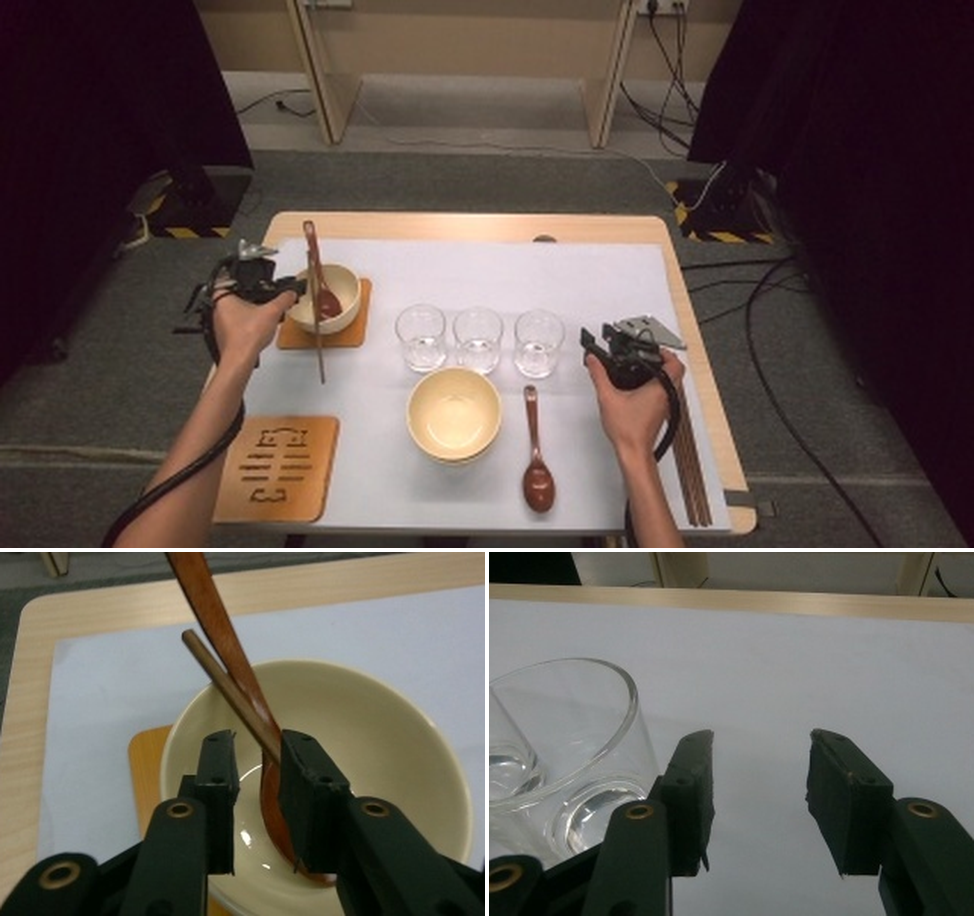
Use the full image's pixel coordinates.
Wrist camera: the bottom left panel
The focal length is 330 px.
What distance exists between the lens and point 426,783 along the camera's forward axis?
14.7cm

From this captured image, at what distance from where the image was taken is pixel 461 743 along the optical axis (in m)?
0.227

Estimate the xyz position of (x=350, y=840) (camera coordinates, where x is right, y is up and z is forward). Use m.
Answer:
(0.022, -0.022, 0.069)

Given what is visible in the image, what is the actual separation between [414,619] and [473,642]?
5.1 centimetres

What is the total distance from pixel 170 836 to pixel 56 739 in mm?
187

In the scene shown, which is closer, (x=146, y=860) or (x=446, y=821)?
(x=146, y=860)

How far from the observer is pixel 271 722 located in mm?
152

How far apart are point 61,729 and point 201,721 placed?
0.120 metres

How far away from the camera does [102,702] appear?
0.750 ft

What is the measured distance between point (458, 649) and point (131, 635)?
0.270m

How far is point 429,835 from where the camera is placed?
0.136 metres

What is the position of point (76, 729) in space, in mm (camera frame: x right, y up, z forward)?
(-111, 3, 215)

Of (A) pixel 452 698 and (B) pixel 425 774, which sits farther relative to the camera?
(A) pixel 452 698

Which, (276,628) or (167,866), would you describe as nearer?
(167,866)

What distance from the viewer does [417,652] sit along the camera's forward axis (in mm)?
273

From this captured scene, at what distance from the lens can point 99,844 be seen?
177mm

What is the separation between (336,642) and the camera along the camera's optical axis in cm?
27.4
